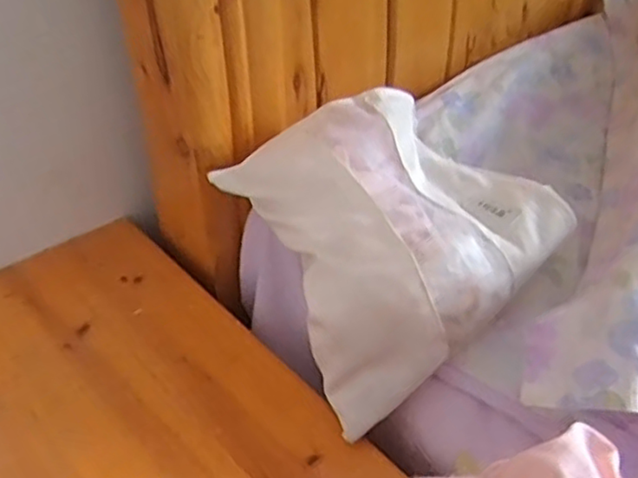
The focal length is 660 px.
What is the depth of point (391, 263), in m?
0.400
